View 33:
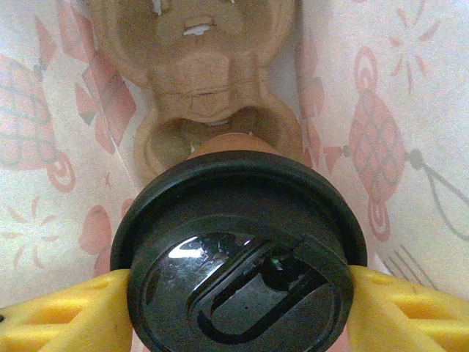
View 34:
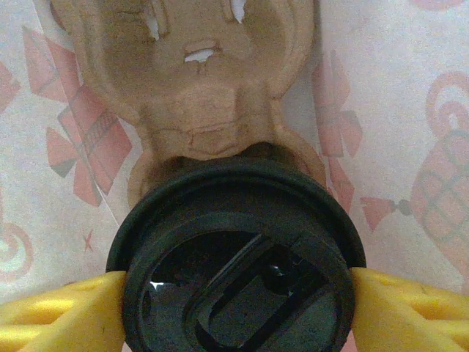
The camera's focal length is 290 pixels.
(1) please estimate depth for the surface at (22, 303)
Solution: 0.069 m
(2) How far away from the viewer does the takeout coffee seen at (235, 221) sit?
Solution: 0.074 m
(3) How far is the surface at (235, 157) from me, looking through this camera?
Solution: 0.087 m
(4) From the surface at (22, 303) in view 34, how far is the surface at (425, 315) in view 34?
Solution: 0.100 m
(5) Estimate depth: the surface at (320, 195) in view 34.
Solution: 0.087 m
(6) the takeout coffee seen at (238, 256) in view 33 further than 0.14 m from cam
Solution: No
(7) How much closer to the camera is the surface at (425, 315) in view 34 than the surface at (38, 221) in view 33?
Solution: 0.023 m
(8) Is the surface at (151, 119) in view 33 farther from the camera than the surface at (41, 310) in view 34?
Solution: Yes
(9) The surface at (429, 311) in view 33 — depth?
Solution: 0.071 m
